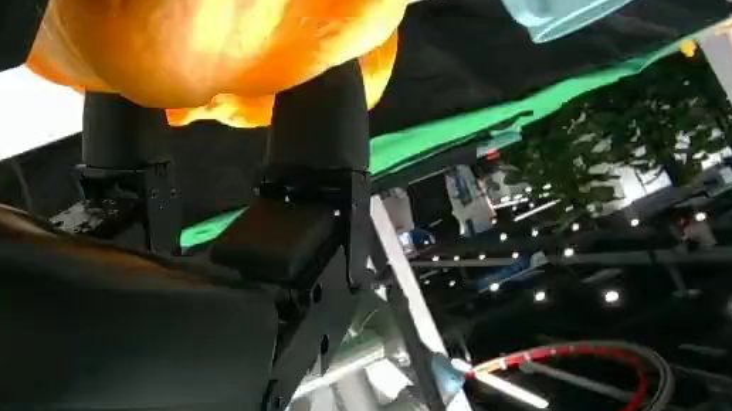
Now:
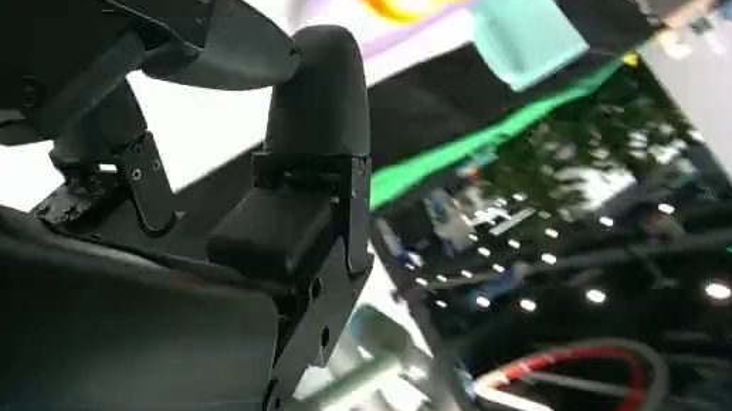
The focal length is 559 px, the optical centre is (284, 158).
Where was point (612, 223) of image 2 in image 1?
[639, 222]
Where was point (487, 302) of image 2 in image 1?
[497, 287]
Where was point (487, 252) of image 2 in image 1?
[504, 237]
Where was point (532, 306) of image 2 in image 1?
[543, 298]
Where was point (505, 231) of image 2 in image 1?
[526, 218]
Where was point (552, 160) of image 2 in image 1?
[586, 153]
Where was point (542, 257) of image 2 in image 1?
[561, 249]
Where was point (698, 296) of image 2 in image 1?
[719, 311]
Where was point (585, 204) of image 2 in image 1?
[614, 202]
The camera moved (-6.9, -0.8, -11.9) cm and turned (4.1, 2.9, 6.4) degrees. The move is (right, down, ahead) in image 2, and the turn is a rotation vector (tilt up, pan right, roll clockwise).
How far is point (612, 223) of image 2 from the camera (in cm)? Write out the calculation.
Match in image 1: (639, 222)
Lens distortion: small
With the camera's turn undone = (639, 222) rotated by (-4.1, -2.9, -6.4) degrees = (610, 223)
Shift in x = 610 - 612 = -2 px, too small to triangulate
Depth by eye ≈ 407.0 cm
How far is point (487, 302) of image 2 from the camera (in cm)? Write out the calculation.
Match in image 1: (497, 287)
Lens distortion: small
With the camera's turn undone = (497, 287) rotated by (-4.1, -2.9, -6.4) degrees = (484, 304)
Shift in x = 484 - 487 = -3 px, too small to triangulate
Depth by eye ≈ 463.8 cm
